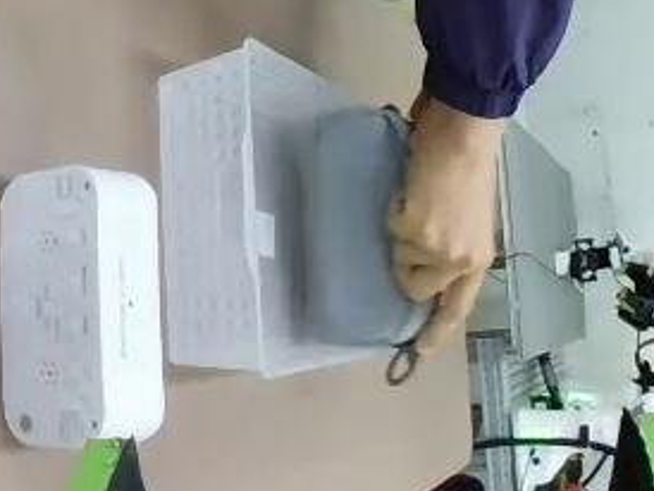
Input: How far from the camera would you say the spot at (118,244) is, in inches?
Output: about 16.0 in
Input: If you stretched a string from the spot at (368,334) straight to the spot at (182,132), how long would it be, in inches?
Output: about 9.0 in
Input: What depth does the camera see the spot at (218,101) at, in inches?
Output: about 21.3 in
Input: From the camera's viewpoint, is the spot at (368,334) closer in than the spot at (182,132)? Return a boolean.
Output: false
Input: Report the depth value at the spot at (17,346). Measure in inches.
Output: about 16.3 in
Input: I want the one farther from the camera, the spot at (58,230) or the spot at (103,153).
Output: the spot at (103,153)
Input: Could you work out the distance between the spot at (218,101) and the spot at (103,153), in inches?
Output: about 3.2 in
